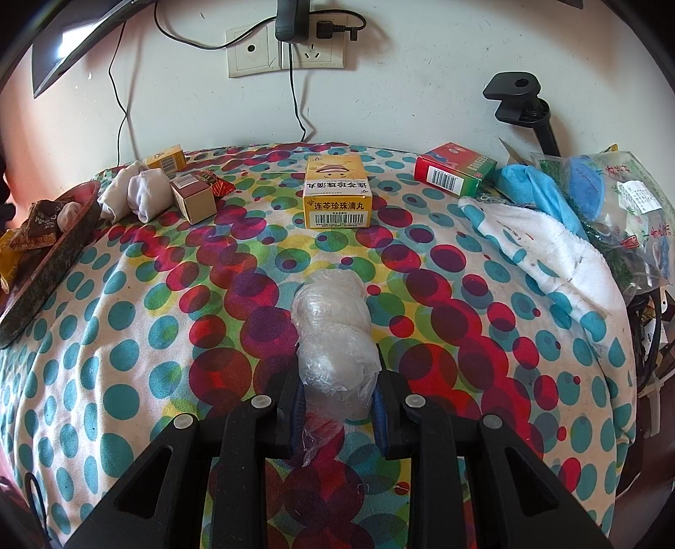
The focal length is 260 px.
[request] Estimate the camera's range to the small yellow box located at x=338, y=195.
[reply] 17.9 cm.
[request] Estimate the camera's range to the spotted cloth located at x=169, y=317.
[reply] 14.3 cm.
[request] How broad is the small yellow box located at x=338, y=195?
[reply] 5.0 cm.
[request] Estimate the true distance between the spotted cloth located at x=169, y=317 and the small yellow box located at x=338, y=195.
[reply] 14.4 cm.
